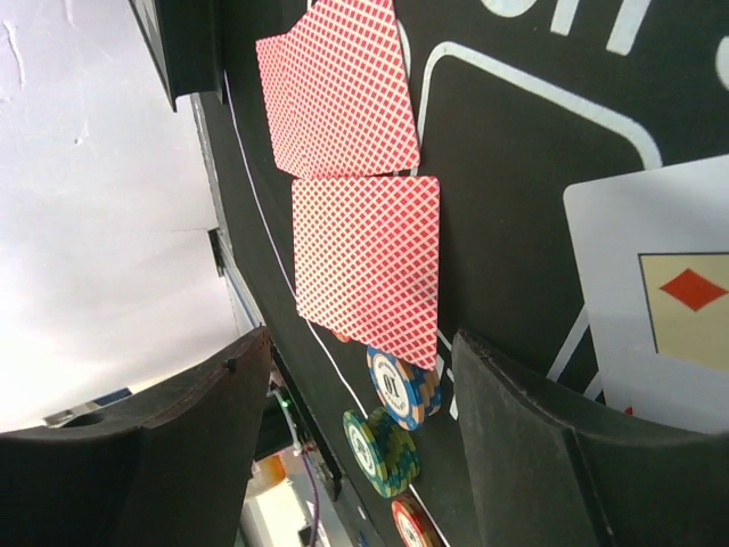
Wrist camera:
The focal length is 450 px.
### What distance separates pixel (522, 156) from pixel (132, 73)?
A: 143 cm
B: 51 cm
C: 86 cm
B

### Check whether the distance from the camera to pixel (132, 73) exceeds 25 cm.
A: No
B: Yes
B

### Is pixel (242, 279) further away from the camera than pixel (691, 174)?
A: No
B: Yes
B

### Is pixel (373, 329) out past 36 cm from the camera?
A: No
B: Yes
A

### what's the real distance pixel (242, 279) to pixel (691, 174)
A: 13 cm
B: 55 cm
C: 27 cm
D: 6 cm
B

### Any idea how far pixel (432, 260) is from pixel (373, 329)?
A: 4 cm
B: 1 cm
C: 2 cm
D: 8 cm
A

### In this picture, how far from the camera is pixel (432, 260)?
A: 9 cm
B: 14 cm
B

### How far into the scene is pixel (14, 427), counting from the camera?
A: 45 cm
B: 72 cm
B

